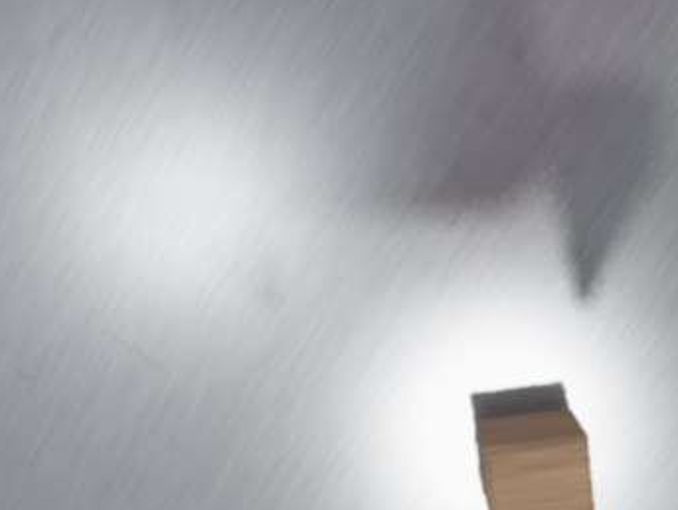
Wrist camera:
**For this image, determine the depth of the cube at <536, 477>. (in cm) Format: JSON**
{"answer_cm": 17.6}

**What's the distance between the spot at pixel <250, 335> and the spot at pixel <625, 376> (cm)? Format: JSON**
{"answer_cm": 9.6}

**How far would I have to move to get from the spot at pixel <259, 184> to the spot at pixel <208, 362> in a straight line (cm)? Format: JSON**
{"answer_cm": 4.7}

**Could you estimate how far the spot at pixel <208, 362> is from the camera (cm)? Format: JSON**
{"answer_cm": 20.8}

